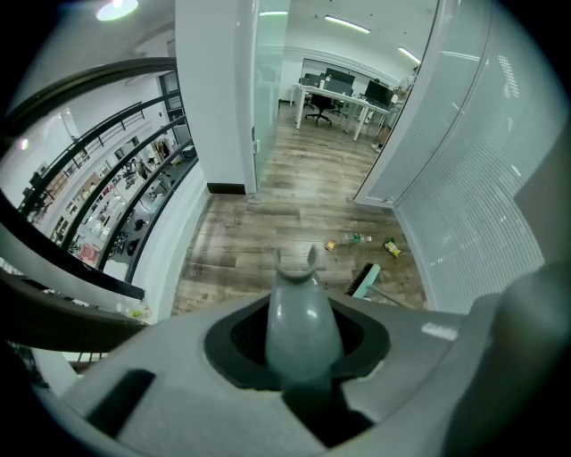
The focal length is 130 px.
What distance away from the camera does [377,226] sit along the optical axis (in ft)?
3.529

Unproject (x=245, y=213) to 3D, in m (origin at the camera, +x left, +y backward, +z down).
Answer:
(0.330, -0.986, -0.095)

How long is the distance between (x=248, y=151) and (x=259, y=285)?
84.1cm

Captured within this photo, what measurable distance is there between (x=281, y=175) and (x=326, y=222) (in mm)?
668

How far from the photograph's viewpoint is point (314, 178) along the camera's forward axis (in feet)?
4.370

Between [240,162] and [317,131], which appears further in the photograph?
[317,131]

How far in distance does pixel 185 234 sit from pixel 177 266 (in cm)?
21.6

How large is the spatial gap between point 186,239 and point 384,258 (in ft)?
4.718

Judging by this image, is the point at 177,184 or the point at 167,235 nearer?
the point at 167,235

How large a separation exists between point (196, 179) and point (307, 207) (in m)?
1.001

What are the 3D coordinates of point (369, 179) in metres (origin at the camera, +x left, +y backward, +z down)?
(-0.660, -0.986, -0.383)

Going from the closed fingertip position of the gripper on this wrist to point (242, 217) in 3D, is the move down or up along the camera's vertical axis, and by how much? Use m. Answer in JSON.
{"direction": "up", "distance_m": 0.120}

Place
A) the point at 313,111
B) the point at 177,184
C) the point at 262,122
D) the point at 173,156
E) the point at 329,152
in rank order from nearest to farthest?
the point at 173,156 < the point at 177,184 < the point at 262,122 < the point at 329,152 < the point at 313,111

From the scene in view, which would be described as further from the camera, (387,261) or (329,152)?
(329,152)

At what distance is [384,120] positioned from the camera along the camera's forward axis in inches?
118.31

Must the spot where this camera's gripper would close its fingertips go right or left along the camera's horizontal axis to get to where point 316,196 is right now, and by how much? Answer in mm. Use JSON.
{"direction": "right", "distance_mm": 230}

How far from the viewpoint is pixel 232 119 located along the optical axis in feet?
2.018

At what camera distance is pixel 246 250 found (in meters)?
0.826

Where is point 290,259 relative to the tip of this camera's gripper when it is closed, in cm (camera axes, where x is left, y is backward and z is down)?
(0.3, -71.7, 15.3)

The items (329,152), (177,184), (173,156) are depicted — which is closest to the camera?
(173,156)

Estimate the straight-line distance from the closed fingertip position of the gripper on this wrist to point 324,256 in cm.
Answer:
79.7

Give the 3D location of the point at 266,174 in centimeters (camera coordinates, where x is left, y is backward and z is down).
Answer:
(23.2, -128.7, -51.8)

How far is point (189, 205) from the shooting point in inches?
33.81

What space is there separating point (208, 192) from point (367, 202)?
145.1 cm

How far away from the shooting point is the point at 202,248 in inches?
31.17

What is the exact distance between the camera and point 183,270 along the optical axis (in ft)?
2.278

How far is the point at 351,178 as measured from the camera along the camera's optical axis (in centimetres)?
145.5
